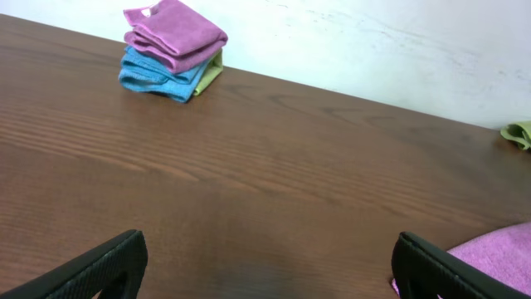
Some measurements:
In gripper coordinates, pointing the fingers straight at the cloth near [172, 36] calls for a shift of 14.7 cm to the left and 4.8 cm up.
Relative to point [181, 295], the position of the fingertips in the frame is higher.
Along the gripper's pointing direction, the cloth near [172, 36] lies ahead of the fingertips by 37.5 cm.
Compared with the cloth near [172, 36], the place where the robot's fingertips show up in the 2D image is lower.
